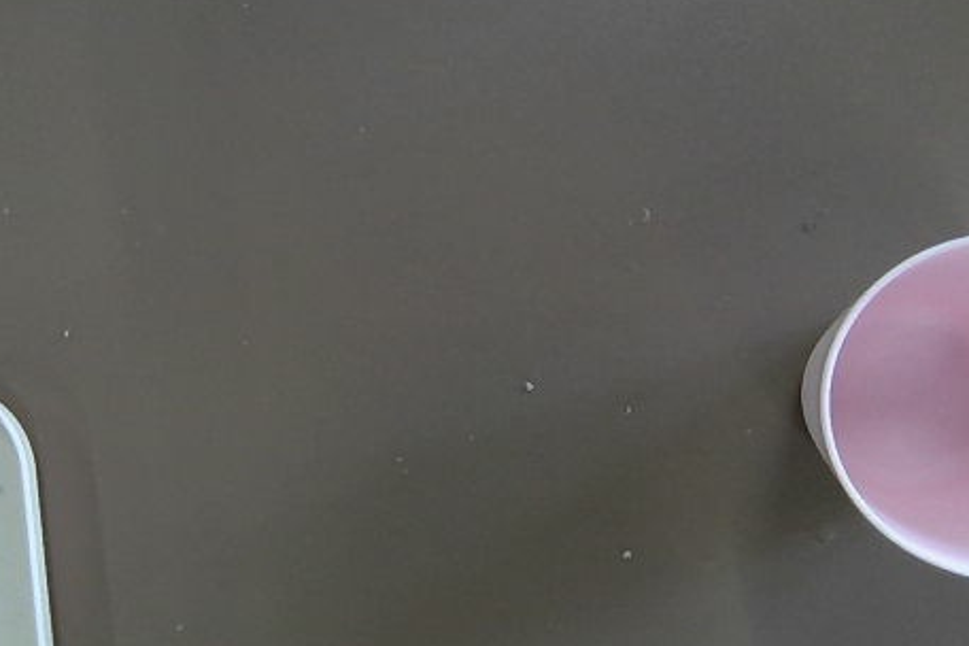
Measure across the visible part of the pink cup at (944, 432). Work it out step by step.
Actual size ~ 7.2 cm
Edge pixels: (944, 243), (944, 568)
Apparent size = 568 - 243 = 325 px
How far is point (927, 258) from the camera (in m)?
0.218
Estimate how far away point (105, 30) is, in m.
0.350
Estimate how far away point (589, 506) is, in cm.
30.9
